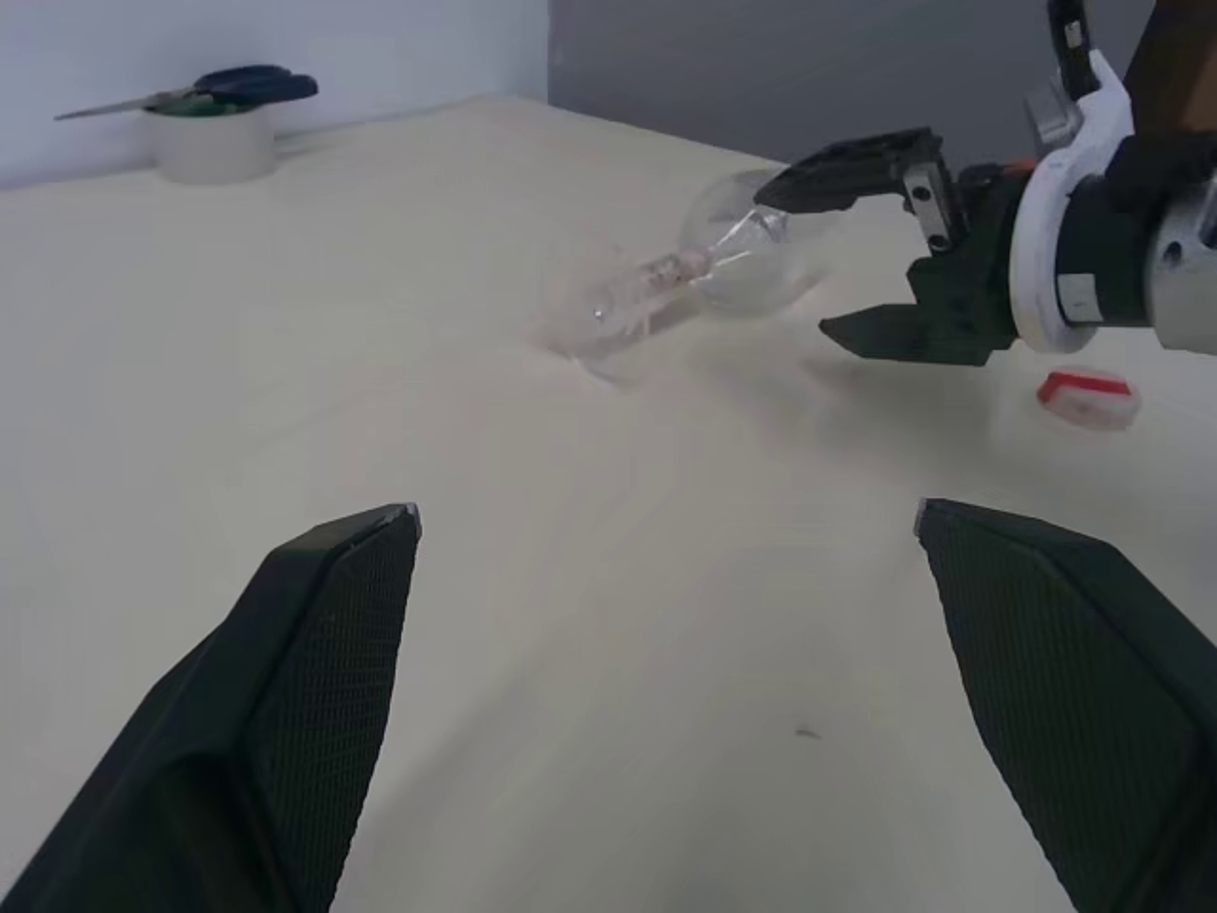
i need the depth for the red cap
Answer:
Close to 0.336 metres.
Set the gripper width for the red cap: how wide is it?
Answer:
About 0.026 metres across.
